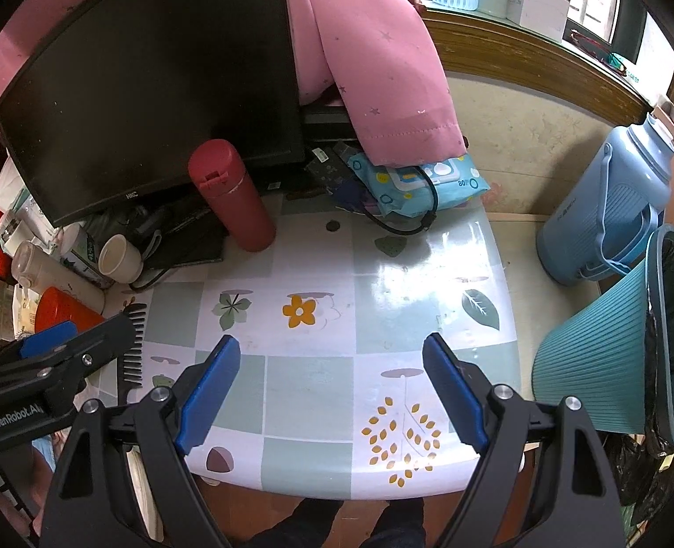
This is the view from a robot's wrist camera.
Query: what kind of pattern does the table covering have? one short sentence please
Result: it has pale green and white checks with leaves and flowers printed on it.
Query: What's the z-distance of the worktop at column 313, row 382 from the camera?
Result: About 284 mm from the camera.
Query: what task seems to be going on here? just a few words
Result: maybe tidying or handling things on a table
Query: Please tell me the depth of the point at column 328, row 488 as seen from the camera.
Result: 224 mm or so.
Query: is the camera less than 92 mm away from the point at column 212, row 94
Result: No.
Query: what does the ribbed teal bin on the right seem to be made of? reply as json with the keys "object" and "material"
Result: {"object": "ribbed teal bin", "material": "plastic"}
